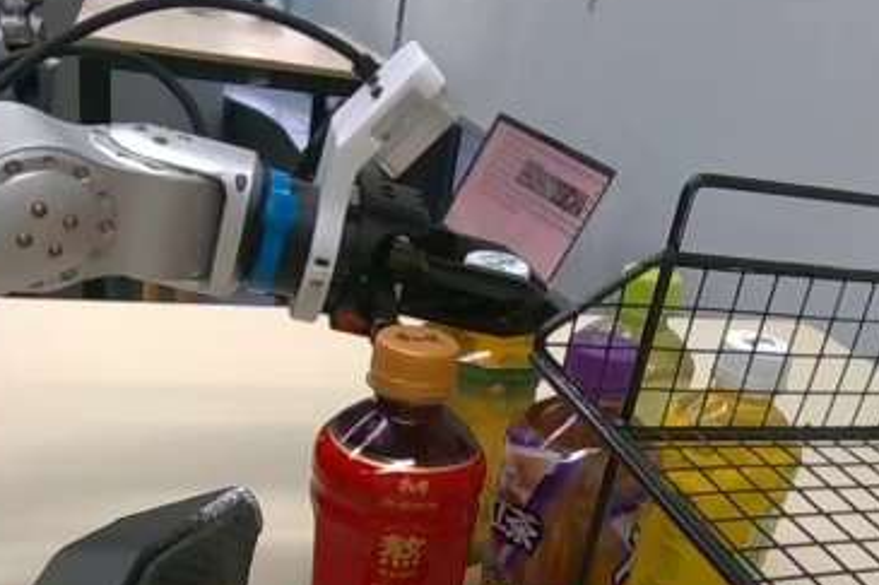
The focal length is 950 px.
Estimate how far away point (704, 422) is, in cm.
36.8
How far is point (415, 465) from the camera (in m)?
0.323
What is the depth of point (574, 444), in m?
0.360
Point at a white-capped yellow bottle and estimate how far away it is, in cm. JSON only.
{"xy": [738, 468], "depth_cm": 36.1}
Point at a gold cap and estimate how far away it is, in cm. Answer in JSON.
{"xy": [413, 355], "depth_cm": 31.5}
